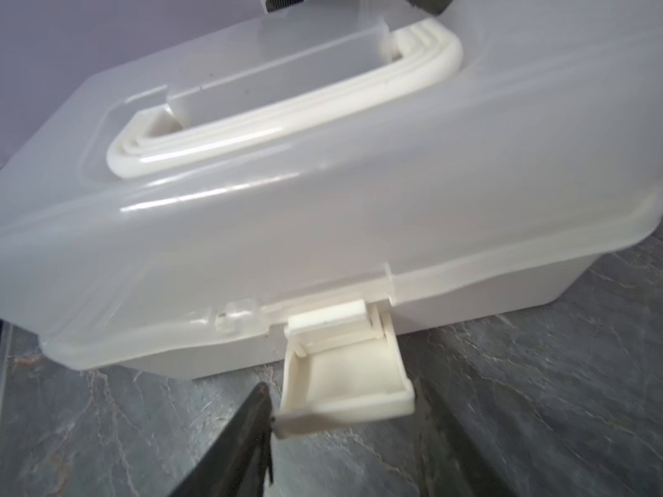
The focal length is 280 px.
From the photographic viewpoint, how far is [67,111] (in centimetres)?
13.9

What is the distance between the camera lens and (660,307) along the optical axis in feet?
0.455

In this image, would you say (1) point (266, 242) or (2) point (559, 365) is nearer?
(1) point (266, 242)

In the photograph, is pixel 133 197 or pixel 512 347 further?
pixel 512 347

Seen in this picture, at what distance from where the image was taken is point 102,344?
0.349 ft

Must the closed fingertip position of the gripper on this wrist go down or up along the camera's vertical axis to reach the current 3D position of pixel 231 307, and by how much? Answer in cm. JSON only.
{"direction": "up", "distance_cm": 2.8}

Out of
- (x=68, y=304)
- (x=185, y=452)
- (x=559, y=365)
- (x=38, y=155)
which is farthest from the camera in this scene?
(x=185, y=452)

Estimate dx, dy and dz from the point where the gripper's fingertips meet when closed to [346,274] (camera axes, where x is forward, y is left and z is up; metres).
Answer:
(0.002, -0.003, 0.041)

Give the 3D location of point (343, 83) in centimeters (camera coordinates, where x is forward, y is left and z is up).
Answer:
(8.4, -0.4, 4.7)

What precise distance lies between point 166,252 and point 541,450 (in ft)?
0.557

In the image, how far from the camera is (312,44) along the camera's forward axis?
0.112 meters

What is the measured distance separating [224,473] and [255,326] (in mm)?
51

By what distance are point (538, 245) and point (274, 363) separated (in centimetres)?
15.0

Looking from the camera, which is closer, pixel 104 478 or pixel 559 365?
pixel 559 365

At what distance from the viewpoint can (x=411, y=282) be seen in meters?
0.105

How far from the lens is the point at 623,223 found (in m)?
0.088

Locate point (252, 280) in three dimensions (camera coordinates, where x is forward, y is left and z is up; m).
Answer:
(0.096, 0.027, -0.010)

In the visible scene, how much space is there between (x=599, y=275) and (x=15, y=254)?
25.5 centimetres

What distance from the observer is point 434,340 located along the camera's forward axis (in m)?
0.159

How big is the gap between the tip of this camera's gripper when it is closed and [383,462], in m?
0.066

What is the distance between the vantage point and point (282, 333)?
0.406 ft

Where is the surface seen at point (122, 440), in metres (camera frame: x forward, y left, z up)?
(0.178, 0.130, -0.111)

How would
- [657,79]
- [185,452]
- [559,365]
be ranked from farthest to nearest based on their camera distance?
[185,452] → [559,365] → [657,79]

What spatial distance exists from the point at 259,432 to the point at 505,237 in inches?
3.77

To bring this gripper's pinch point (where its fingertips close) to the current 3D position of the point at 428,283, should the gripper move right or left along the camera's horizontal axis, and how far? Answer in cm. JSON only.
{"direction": "right", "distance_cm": 3.5}

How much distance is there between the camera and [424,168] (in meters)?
0.076
